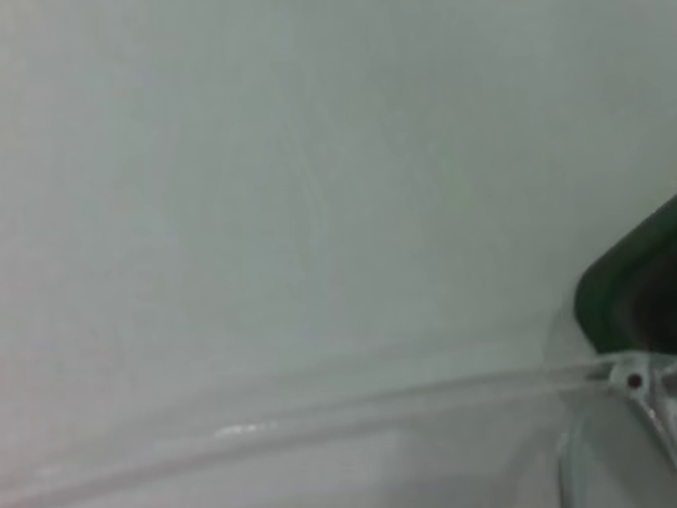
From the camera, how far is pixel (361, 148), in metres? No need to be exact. Somewhere near 0.21 m.
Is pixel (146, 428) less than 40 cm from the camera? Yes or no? yes
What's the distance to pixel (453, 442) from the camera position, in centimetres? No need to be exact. Estimated at 22 cm.
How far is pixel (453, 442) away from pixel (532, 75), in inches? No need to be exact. Best guess: 3 in.
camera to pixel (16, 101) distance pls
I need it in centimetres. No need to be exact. 20 cm, roughly.
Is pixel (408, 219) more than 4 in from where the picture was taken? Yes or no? yes
